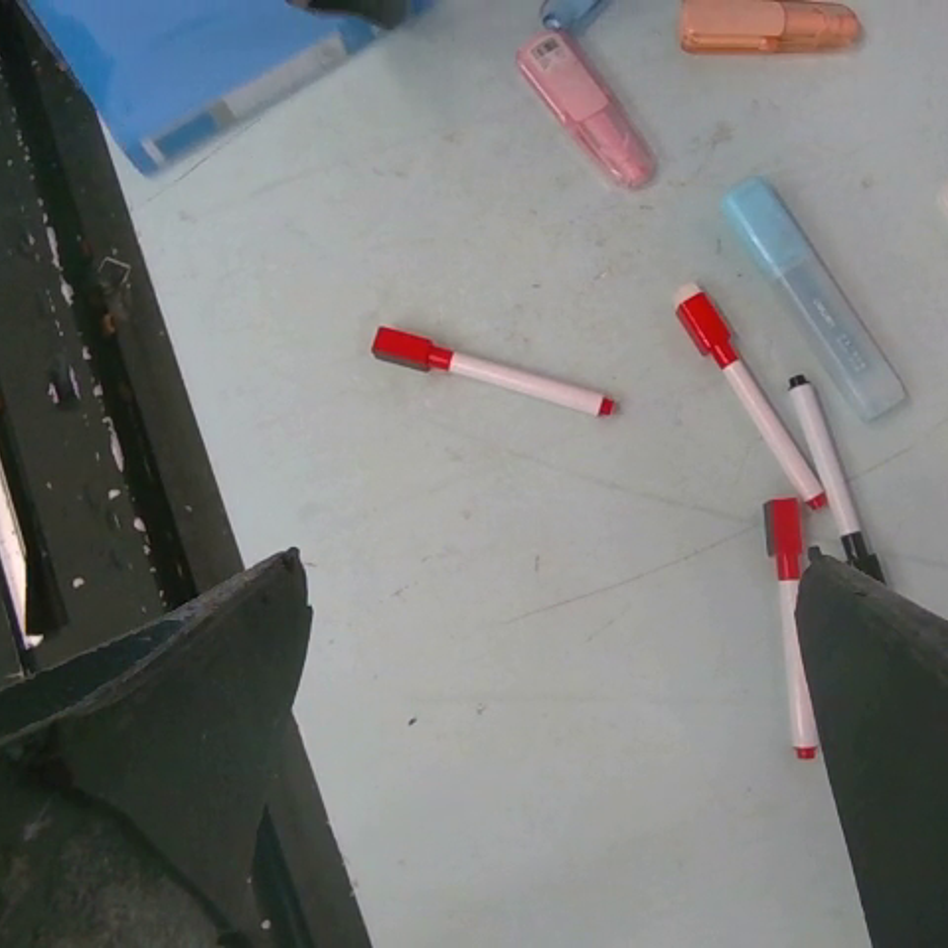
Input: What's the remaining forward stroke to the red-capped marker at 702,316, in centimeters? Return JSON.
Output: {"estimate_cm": 20.2}
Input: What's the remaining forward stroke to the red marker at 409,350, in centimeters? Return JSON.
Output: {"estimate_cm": 18.8}
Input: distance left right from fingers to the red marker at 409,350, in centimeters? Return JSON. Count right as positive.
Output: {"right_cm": -6.2}
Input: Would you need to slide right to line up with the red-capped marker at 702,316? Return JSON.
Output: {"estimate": true}
